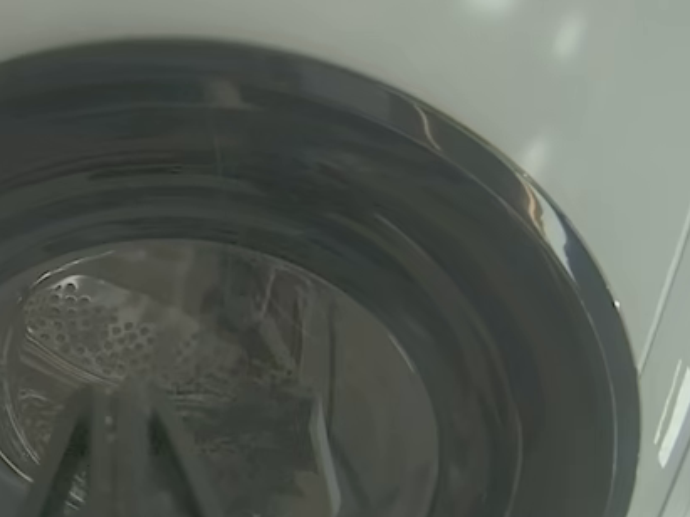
- less depth (the surface at x=222, y=52 vs the surface at x=630, y=413): the surface at x=222, y=52
- closest between the surface at x=385, y=302 and the surface at x=49, y=88: the surface at x=49, y=88
- depth of the surface at x=445, y=167: 36.7 centimeters
- camera-to-surface at x=581, y=153 distance: 40.7 centimeters
- the surface at x=222, y=52 distance from the surface at x=36, y=99: 7.8 centimeters
- Euclidean distance the surface at x=581, y=153 to the surface at x=445, y=167: 7.4 centimeters
